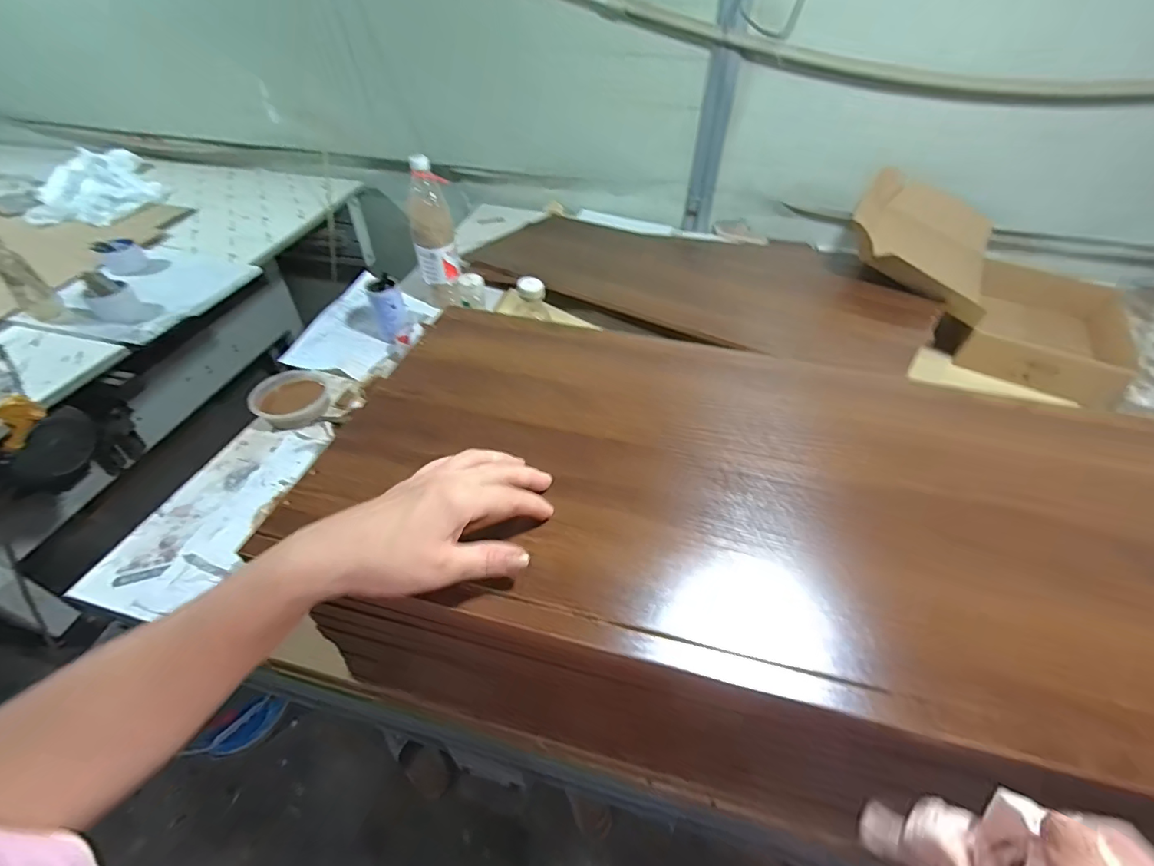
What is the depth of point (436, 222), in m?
1.016
